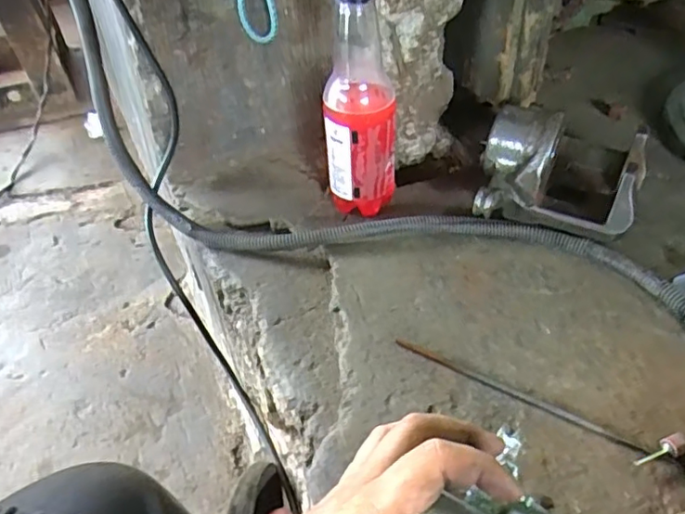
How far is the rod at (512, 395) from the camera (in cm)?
38.1
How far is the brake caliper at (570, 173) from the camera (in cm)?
48.4
